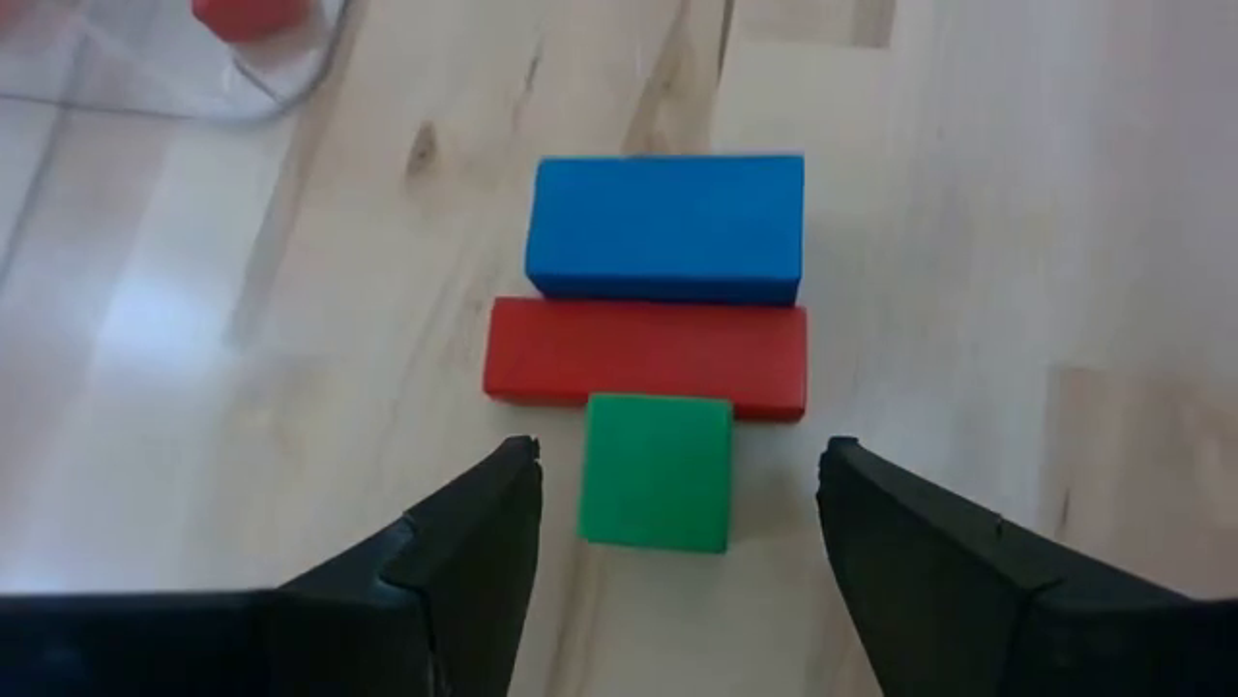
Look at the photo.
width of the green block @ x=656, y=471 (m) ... 0.029
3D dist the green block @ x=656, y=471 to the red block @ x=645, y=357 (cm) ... 2.8
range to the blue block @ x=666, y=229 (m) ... 0.135
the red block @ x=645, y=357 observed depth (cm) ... 14.1
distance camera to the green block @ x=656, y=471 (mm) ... 123
